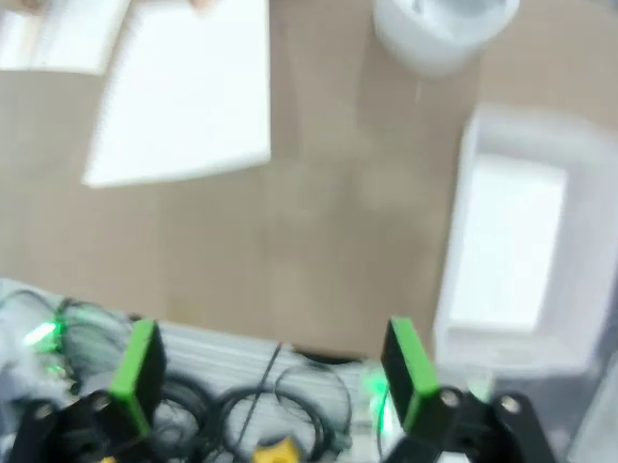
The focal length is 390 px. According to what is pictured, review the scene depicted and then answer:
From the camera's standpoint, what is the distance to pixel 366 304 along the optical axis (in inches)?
18.77

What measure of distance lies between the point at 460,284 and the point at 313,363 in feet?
1.001

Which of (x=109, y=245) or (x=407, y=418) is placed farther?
(x=109, y=245)

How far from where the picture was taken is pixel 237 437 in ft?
2.260

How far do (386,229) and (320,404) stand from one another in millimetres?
382

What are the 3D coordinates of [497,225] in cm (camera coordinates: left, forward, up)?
(-23.3, 44.3, 0.8)

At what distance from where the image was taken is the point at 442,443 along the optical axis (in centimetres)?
8.0

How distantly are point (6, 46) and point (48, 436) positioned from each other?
2.372 ft

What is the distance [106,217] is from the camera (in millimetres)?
495

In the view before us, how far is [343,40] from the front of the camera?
432mm

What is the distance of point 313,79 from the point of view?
0.443 m

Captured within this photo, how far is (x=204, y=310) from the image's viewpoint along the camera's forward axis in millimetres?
501

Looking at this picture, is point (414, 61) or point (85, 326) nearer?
point (414, 61)

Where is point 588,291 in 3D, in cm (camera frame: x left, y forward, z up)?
(-35.0, 39.5, -7.4)

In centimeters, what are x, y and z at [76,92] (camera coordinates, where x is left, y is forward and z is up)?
(34.0, 47.4, 20.4)

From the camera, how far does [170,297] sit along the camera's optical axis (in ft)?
1.650

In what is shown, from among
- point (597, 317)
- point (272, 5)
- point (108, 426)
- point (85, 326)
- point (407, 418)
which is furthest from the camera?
point (85, 326)

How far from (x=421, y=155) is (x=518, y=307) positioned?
236 millimetres

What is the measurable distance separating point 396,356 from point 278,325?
1.265ft

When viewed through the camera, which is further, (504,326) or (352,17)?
(504,326)

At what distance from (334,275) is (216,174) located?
0.191 metres

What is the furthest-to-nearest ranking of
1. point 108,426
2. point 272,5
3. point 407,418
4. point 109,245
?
point 109,245 > point 272,5 > point 407,418 > point 108,426

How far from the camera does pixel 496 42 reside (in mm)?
411
